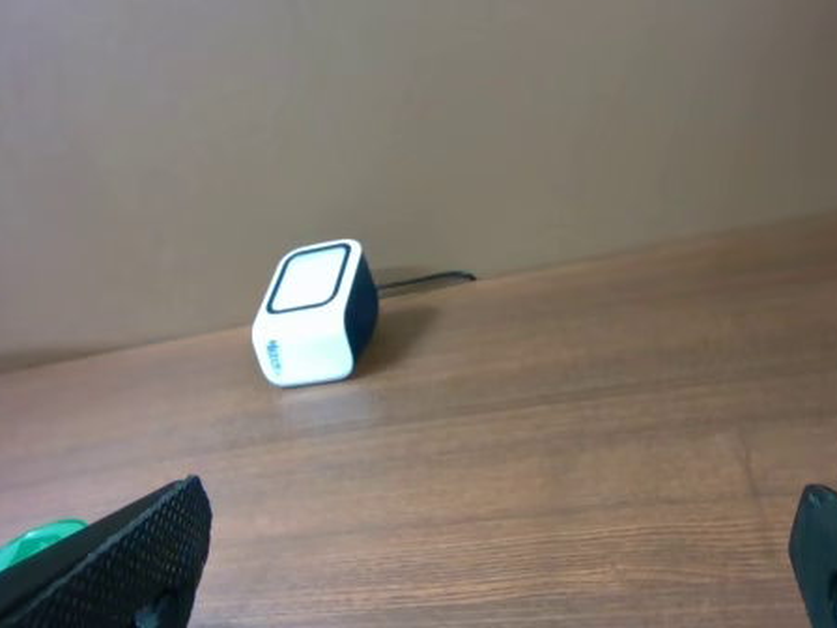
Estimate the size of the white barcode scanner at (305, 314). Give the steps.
True span ~ 11.5 cm
Opposite edges: (255, 323), (379, 303)
Span in pixels = sqrt((379 - 255)**2 + (323 - 303)**2) = 126 px
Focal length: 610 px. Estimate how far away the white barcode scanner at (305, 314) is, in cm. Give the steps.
Depth = focal length * true span / span in pixels = 610 * 11.5 / 126 = 55.7 cm
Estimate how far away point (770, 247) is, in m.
0.55
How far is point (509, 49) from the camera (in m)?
0.54
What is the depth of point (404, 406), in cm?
46.4
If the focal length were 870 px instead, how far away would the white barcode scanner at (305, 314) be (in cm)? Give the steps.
Depth = focal length * true span / span in pixels = 870 * 11.5 / 126 = 79.4 cm
